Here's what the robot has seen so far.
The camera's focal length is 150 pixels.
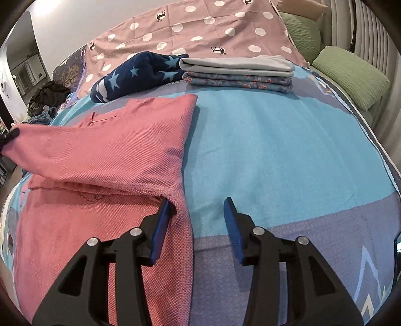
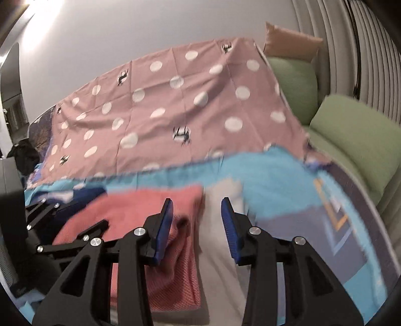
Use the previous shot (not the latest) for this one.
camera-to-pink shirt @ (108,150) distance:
6 inches.
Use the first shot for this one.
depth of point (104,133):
8 inches.
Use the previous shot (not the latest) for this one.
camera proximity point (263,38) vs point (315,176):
Point (315,176).
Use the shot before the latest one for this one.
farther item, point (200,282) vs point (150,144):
Point (150,144).
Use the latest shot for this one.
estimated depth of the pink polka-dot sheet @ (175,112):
24 inches.
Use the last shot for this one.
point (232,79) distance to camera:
26 inches.
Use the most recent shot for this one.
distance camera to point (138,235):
3 inches.
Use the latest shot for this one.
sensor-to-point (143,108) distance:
27 inches.
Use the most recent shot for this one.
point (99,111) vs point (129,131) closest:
Point (129,131).
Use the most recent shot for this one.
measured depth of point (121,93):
28 inches.
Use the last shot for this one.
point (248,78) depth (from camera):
25 inches.
